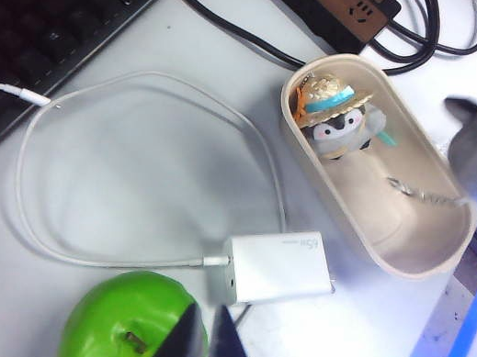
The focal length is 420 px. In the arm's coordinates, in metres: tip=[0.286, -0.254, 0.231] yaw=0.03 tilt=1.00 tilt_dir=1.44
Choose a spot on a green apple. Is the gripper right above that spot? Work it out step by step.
Green apple: at (127, 315)
Spot straight below the gripper: (152, 341)
Gap right in the image ≈ -0.018 m
Gap up in the image ≈ 0.010 m
Image right, in the arm's axes = (cos(yaw), sin(yaw)) = (cos(0.03), sin(0.03)) = (1.000, 0.030)
Image up, in the arm's axes = (-sin(yaw), cos(yaw)) = (-0.030, 1.000)
Move = gap right · image right + gap up · image up = -0.018 · (1.000, 0.030) + 0.010 · (-0.030, 1.000) = (-0.018, 0.009) m
New position = tip + move = (0.286, -0.254) + (-0.018, 0.009) = (0.268, -0.245) m
Distance to move = √((-0.018)² + 0.009²) = 0.02012 m
Lined up (within 0.02 m)? 0.02012 ≥ 0.02, so no
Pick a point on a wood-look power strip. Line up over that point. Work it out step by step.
Wood-look power strip: at (342, 5)
Spot straight below the gripper: (152, 341)
Gap right in the image ≈ 0.140 m
Gap up in the image ≈ 0.297 m
Image right, in the arm's axes = (cos(yaw), sin(yaw)) = (cos(0.03), sin(0.03)) = (1.000, 0.030)
Image up, in the arm's axes = (-sin(yaw), cos(yaw)) = (-0.030, 1.000)
Move = gap right · image right + gap up · image up = 0.140 · (1.000, 0.030) + 0.297 · (-0.030, 1.000) = (0.131, 0.301) m
New position = tip + move = (0.286, -0.254) + (0.131, 0.301) = (0.417, 0.047) m
Distance to move = √(0.131² + 0.301²) = 0.328 m
Lined up before the move (within 0.02 m)? 0.328 ≥ 0.02, so no
